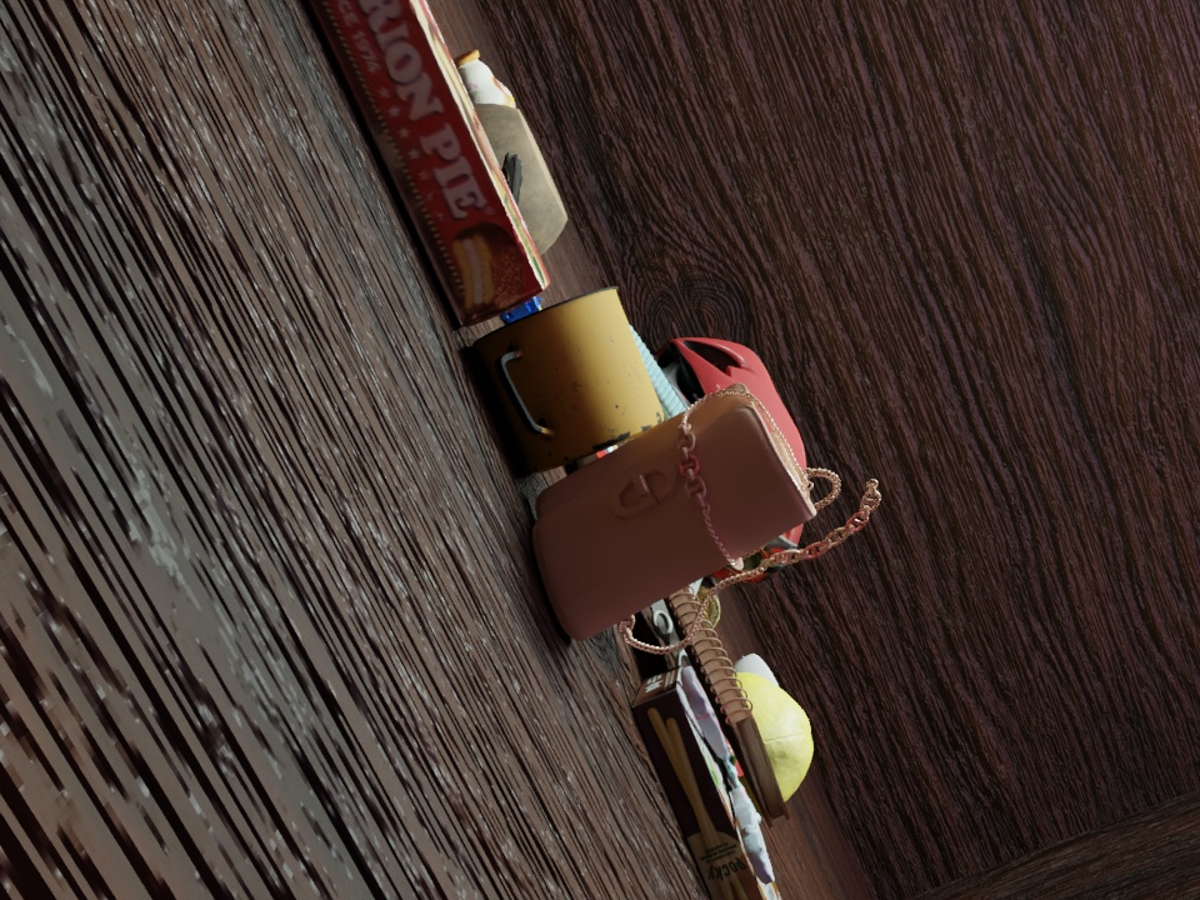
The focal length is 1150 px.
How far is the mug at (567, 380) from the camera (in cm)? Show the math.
Endpoints: (492, 414), (640, 352)
Real span ≈ 10.2 cm
Apparent span = √((640 - 492)² + (414 - 352)²) = 160 px
Depth = focal length · real span / apparent span = 1150 · 10.2 / 160 = 73.3 cm
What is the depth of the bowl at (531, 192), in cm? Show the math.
Endpoints: (493, 104), (554, 244)
Real span ≈ 14.9 cm
Apparent span = √((554 - 493)² + (244 - 104)²) = 153 px
Depth = focal length · real span / apparent span = 1150 · 14.9 / 153 = 112.0 cm
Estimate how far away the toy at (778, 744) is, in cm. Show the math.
Endpoints: (742, 671), (788, 800)
Real span ≈ 13.3 cm
Apparent span = √((788 - 742)² + (800 - 671)²) = 137 px
Depth = focal length · real span / apparent span = 1150 · 13.3 / 137 = 111.6 cm
